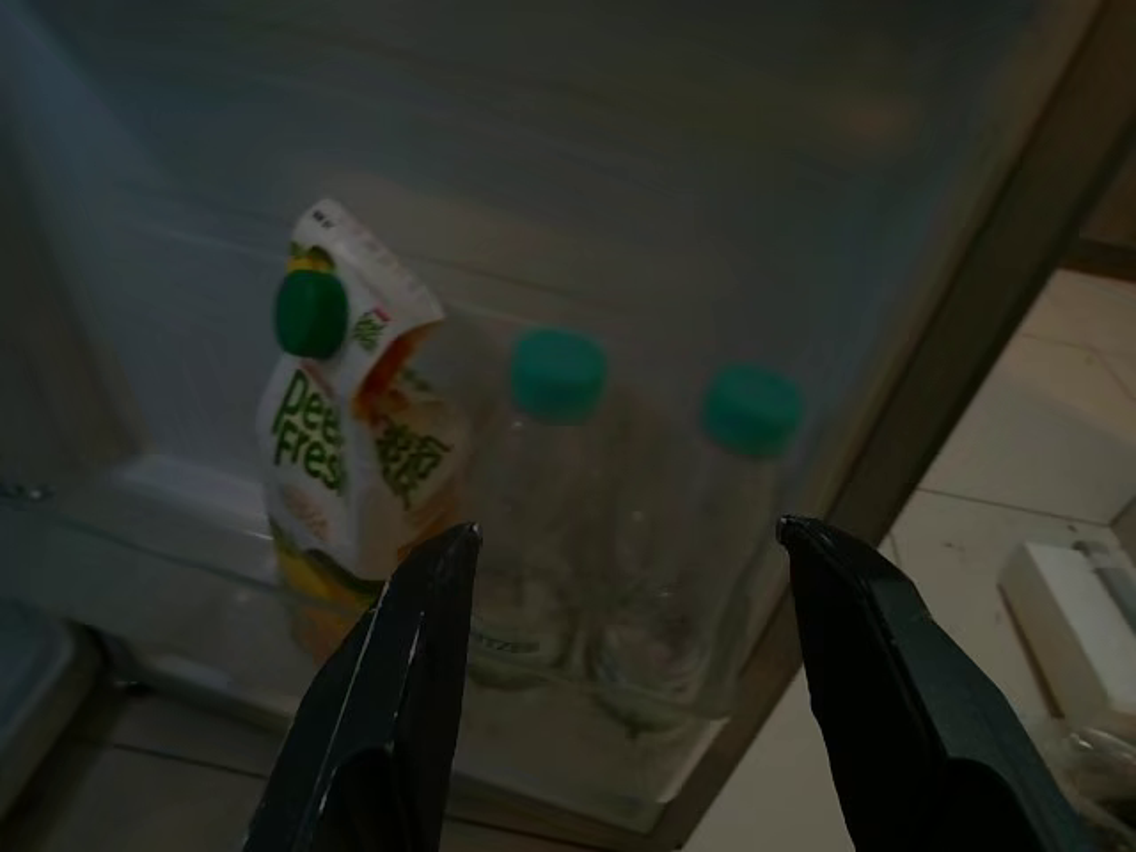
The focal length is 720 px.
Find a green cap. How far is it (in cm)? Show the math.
Position in the image: (558, 377)
Edges: (511, 366), (602, 385)
Size in the image = √((602 - 511)² + (385 - 366)²) = 93 px
Real size ≈ 2.6 cm
Depth = focal length · real size / size in the image = 720 · 2.6 / 93 = 20.1 cm
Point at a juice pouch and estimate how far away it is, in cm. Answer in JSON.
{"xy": [361, 444], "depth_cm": 22.1}
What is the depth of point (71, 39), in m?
0.27
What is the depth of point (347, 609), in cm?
26.6
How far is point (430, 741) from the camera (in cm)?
8.0
